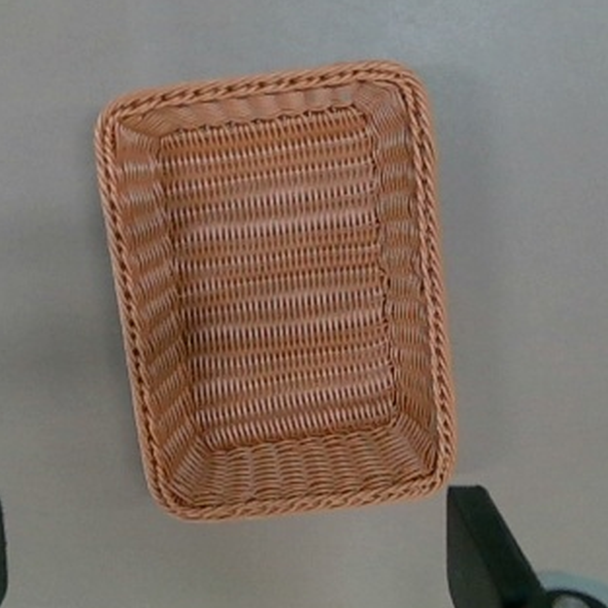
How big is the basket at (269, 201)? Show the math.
True size ≈ 33.8 cm
Opposite edges: (255, 77), (310, 510)
Size in pixels = √((310 − 255)² + (510 − 77)²) = 436 px
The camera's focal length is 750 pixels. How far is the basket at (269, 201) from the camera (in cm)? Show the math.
Distance from the camera = focal length × true size ÷ size in pixels = 750 × 33.8 ÷ 436 = 58.1 cm
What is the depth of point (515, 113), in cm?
58.9
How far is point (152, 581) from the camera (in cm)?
65.9
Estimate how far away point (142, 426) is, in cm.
58.6
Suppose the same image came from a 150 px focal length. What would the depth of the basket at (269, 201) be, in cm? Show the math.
Distance from the camera = focal length × true size ÷ size in pixels = 150 × 33.8 ÷ 436 = 11.6 cm
